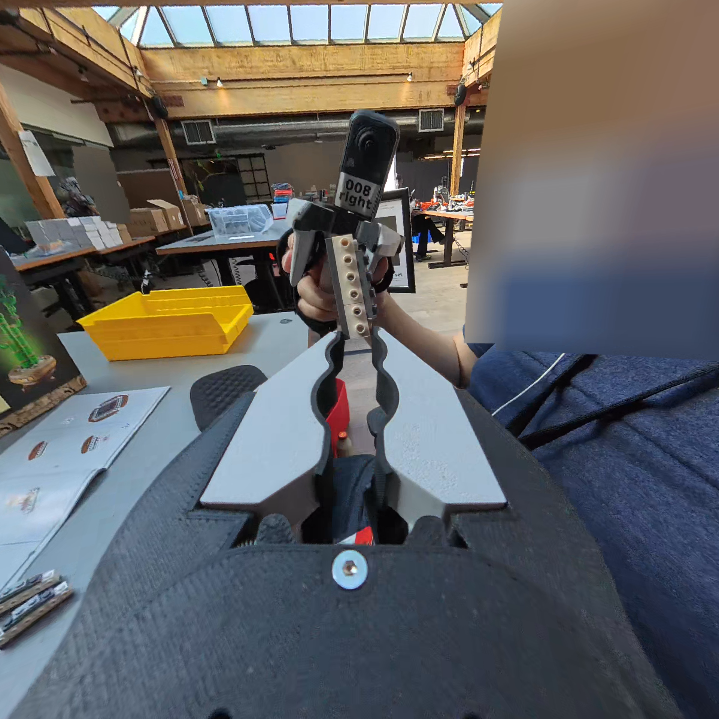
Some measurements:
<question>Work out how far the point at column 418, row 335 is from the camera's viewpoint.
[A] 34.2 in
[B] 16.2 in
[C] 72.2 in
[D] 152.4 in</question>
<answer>[B]</answer>
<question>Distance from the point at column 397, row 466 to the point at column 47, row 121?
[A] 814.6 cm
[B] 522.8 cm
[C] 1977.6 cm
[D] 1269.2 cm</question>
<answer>[A]</answer>
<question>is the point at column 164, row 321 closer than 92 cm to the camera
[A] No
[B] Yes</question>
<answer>[B]</answer>
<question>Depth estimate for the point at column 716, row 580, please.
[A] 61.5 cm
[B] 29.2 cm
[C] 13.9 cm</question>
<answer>[C]</answer>
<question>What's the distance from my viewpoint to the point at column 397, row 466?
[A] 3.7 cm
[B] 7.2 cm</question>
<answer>[B]</answer>
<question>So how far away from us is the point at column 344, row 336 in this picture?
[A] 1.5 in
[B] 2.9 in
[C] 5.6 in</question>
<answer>[C]</answer>
